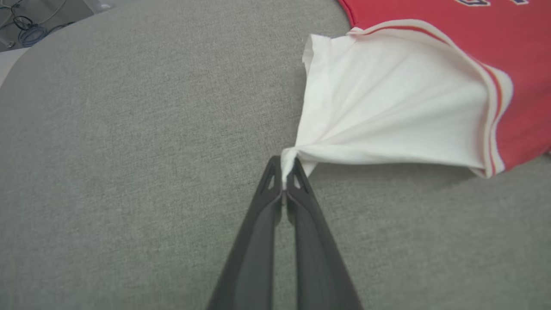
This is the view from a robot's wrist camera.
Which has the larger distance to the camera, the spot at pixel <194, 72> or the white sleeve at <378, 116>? the spot at pixel <194, 72>
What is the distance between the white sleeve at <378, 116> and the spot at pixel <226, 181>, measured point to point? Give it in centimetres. approx. 10.7 cm
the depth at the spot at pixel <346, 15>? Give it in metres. approx. 0.194 m
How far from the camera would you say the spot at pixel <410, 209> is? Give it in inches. approx. 5.1 in
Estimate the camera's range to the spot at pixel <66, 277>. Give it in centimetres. approx. 12.7 cm
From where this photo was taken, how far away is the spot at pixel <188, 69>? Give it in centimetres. approx. 17.9 cm
